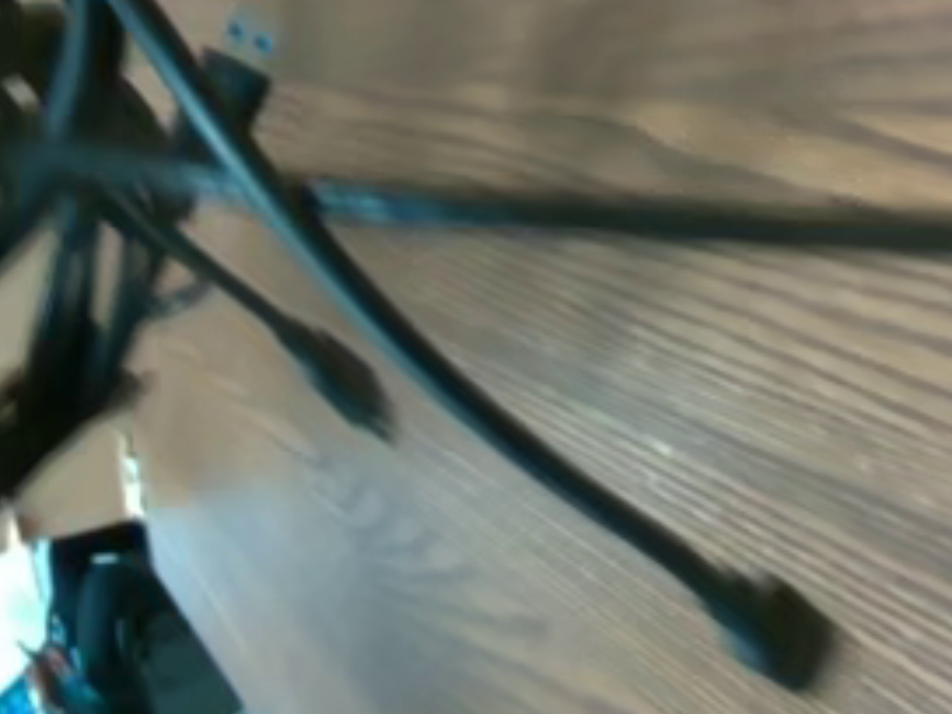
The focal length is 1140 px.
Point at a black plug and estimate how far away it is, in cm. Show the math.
Position in the image: (775, 621)
Edges: (707, 589), (825, 658)
Span in pixels = √((825 − 707)² + (658 − 589)²) = 137 px
Real span ≈ 3.1 cm
Distance = focal length × real span ÷ span in pixels = 1140 × 3.1 ÷ 137 = 25.8 cm
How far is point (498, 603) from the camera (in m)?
0.385
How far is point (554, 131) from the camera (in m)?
0.292
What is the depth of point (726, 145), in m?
0.237
